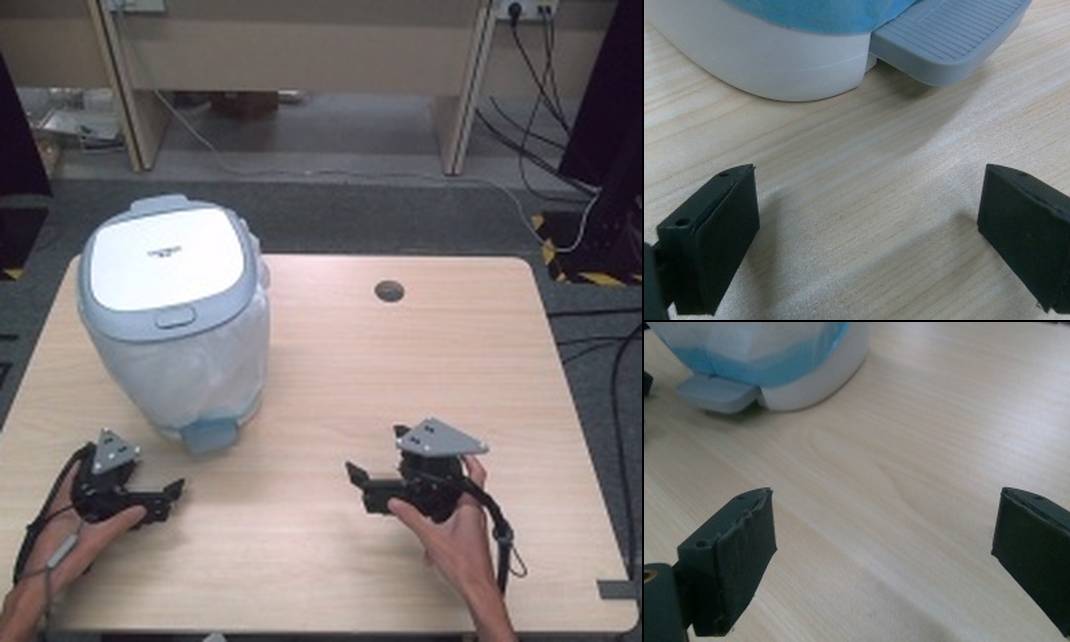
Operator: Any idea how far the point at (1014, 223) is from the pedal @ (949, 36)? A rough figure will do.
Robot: 3 inches
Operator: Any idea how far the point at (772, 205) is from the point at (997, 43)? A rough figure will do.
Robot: 4 inches
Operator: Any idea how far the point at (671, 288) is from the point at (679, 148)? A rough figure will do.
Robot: 3 inches
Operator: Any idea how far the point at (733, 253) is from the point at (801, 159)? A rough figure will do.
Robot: 2 inches
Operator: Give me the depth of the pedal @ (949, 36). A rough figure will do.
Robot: 4 inches
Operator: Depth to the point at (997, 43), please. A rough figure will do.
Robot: 5 inches
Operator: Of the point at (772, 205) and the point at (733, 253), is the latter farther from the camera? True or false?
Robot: false
